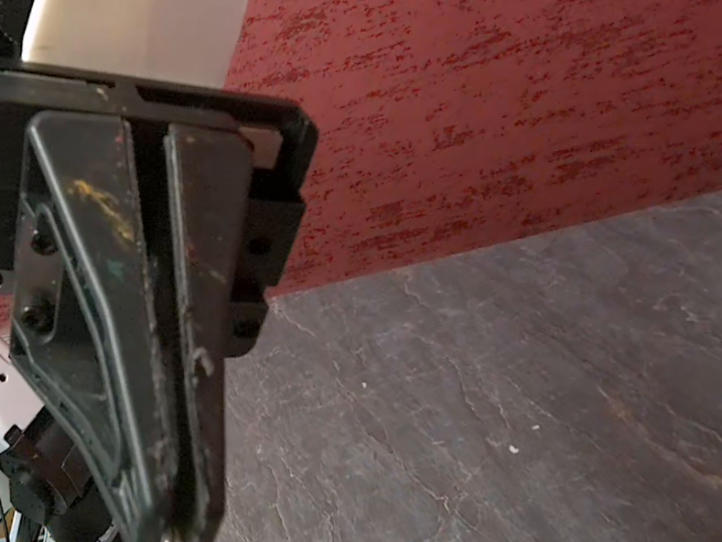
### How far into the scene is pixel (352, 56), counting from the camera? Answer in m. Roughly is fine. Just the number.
0.67

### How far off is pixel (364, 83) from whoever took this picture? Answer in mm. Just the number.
685

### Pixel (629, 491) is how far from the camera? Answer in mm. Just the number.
536

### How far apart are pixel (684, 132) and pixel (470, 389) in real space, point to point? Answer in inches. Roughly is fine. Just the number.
16

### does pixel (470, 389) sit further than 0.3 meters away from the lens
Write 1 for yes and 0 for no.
1

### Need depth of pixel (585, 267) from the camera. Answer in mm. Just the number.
732

